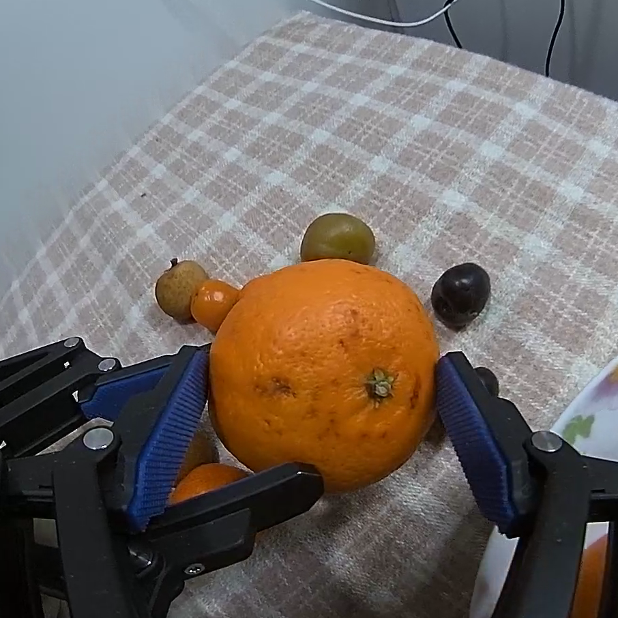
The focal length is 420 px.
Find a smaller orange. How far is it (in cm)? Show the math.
Location: (213, 296)
Opposite edges: (198, 323), (225, 282)
Apparent span = √((225 − 198)² + (323 − 282)²) = 49 px
True span ≈ 2.3 cm
Depth = focal length × true span / apparent span = 420 × 2.3 / 49 = 19.7 cm
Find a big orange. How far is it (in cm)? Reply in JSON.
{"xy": [323, 355], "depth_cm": 10.0}
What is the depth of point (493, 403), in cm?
8.6
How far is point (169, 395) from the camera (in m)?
0.090
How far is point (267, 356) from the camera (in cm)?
10.2
